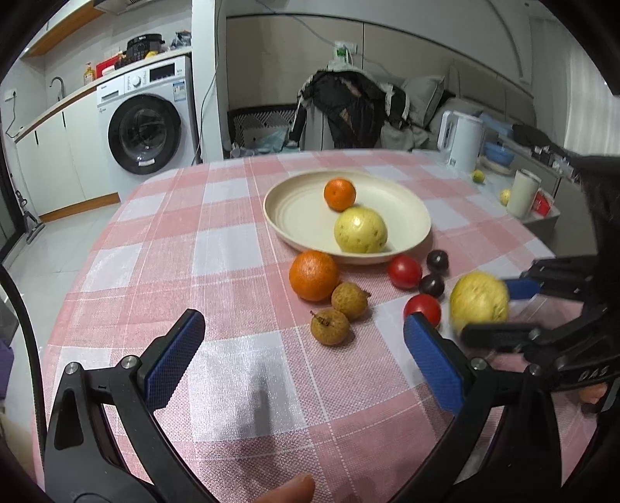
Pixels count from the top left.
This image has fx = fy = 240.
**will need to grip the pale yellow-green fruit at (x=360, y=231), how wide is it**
1.9 inches

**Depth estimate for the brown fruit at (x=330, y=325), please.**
6.1 inches

